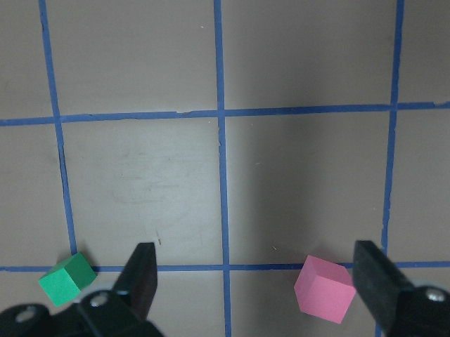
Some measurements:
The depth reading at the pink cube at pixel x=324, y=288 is 44cm.
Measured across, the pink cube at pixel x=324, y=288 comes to 8cm.
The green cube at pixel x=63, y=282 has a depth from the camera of 47cm.
